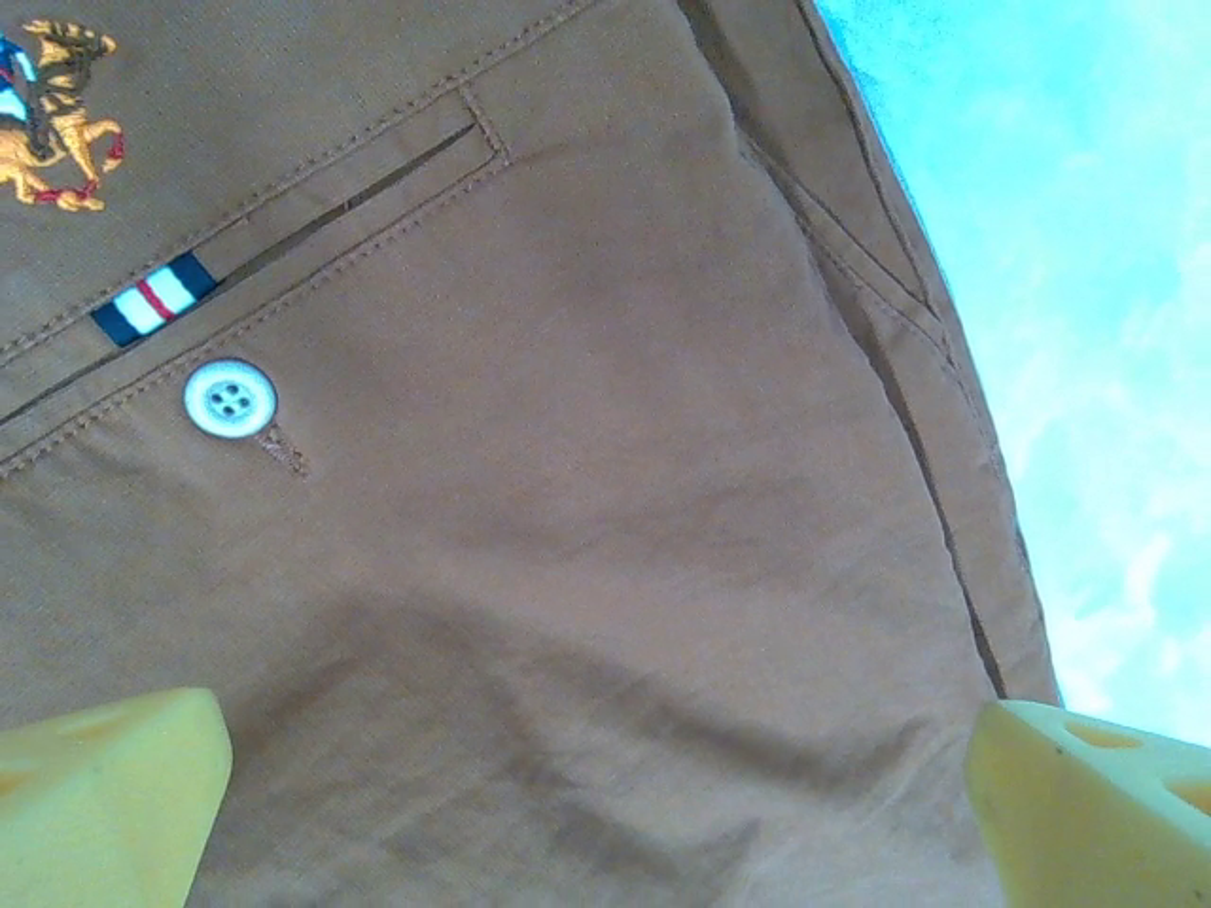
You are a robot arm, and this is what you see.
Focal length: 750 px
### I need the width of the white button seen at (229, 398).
Approximately 1.8 centimetres.

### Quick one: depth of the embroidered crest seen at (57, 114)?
Approximately 13.3 centimetres.

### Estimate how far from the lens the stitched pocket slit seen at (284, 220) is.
Approximately 14.9 centimetres.

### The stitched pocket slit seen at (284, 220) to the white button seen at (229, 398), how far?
Approximately 3.8 centimetres.

